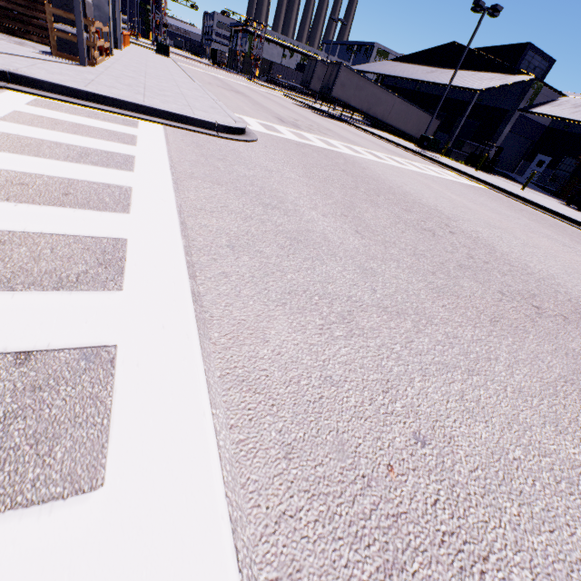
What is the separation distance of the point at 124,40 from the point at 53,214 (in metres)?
32.1

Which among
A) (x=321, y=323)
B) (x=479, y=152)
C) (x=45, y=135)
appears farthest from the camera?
(x=479, y=152)

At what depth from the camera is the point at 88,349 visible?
1.81 m

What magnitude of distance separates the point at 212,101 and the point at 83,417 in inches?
521

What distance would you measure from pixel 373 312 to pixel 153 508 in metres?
2.40

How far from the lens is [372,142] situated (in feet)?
67.7

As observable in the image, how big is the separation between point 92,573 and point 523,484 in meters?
2.42

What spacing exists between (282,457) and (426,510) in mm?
840

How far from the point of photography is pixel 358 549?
54.1 inches

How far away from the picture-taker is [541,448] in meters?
2.19

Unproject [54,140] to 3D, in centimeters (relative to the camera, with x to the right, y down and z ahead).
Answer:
(-360, -228, 442)

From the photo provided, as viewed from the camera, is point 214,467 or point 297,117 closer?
point 214,467

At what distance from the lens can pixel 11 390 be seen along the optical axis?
4.95 ft

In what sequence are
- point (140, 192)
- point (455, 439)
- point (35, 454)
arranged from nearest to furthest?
point (35, 454) < point (455, 439) < point (140, 192)

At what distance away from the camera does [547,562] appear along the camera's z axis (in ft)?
5.12

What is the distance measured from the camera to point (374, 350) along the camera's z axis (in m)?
2.56

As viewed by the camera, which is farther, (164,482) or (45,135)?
(45,135)

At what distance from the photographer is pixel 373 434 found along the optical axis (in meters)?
1.89

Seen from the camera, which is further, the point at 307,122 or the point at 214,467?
the point at 307,122

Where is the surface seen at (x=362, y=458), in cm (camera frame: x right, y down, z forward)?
(43, 101, 174)

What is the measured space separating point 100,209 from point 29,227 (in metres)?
0.71

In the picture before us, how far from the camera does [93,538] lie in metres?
1.16

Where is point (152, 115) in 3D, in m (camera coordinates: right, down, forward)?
(-3.45, -4.38, 7.29)
